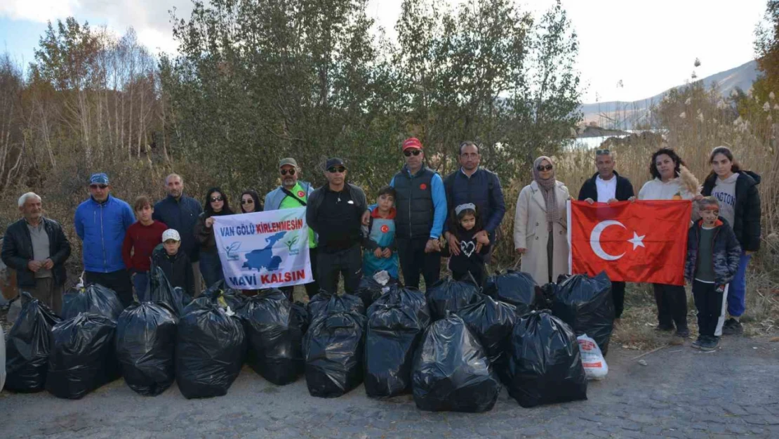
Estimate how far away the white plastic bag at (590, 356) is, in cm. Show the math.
Endpoints: (584, 334), (600, 379)
Physical span ≈ 38.5 cm
Span in the image = √((600 − 584)² + (379 − 334)²) = 48 px
Focal length ≈ 590 px
Distance from the camera = focal length × physical span ÷ span in the image = 590 × 38.5 ÷ 48 = 473.2 cm
